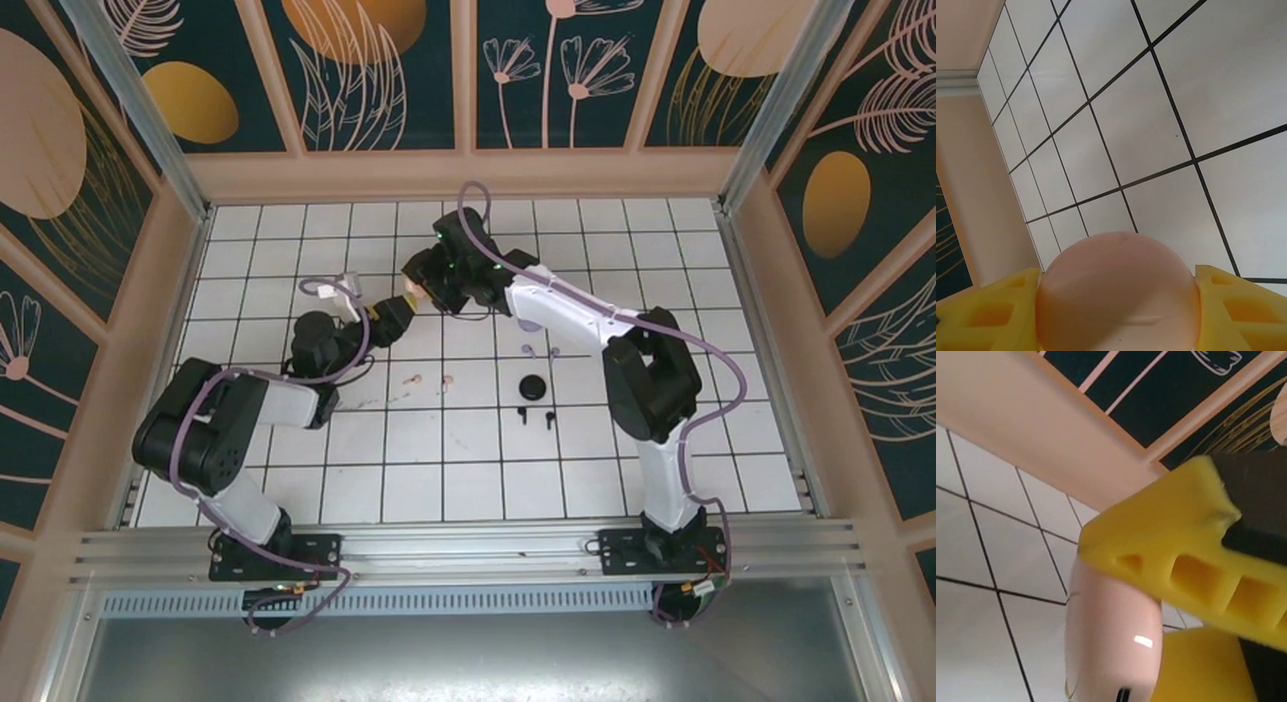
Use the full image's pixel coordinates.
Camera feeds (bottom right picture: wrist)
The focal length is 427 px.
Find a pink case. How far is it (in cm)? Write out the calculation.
Location: (1115, 648)
Endpoints: (1066, 640), (1161, 647)
Apparent size = √((1161 - 1066)² + (647 - 640)²) = 95 px
Actual size ≈ 2.3 cm
Distance = focal length × actual size / apparent size = 427 × 2.3 / 95 = 10.3 cm
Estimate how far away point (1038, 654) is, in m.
0.341
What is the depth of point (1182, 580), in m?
0.094
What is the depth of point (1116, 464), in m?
0.638
